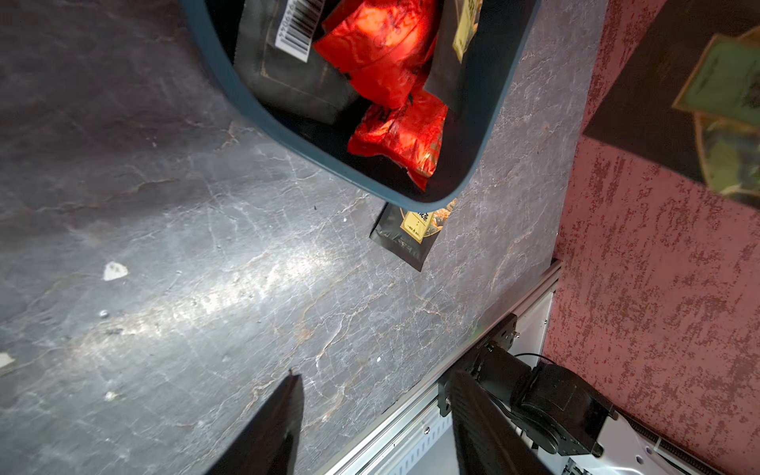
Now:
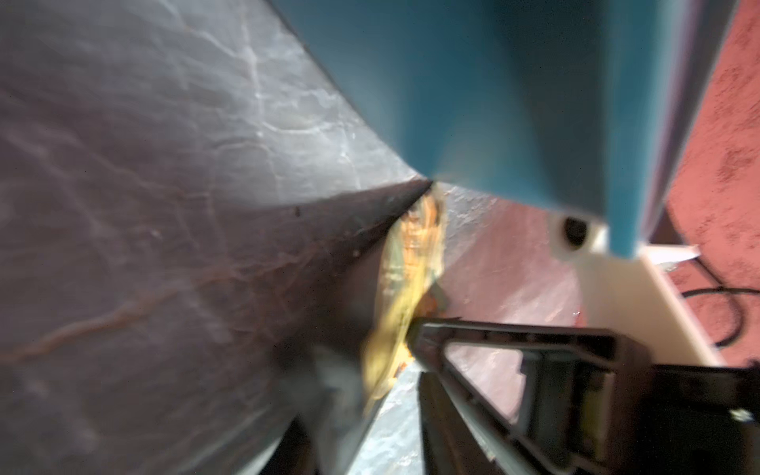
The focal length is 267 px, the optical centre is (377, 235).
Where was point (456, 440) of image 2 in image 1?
on the gripper
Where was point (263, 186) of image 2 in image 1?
[300, 201]
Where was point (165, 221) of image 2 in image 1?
[272, 221]
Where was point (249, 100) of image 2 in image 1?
[290, 172]
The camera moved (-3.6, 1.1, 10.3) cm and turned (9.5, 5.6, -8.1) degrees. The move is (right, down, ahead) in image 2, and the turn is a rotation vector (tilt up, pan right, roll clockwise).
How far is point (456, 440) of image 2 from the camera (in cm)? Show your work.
In image 1: it moves with the camera, so can't triangulate
Depth ≈ 6.5 cm
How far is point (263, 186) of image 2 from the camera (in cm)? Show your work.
In image 1: (300, 201)
Lens distortion: small
Without the rotation = (300, 201) rotated by (-9.5, -5.6, 8.1) degrees = (274, 232)
Parallax in y = 232 - 186 = 46 px
Pixels from centre = 232 - 235 = -3 px
Depth = (focal length · move down - pixels from centre · move ahead) / parallax = (267 · 1.1 - (-3) · 10.3) / 46 = (293.7 - (-30.9)) / 46 = 324.6 / 46 = 7.1 cm
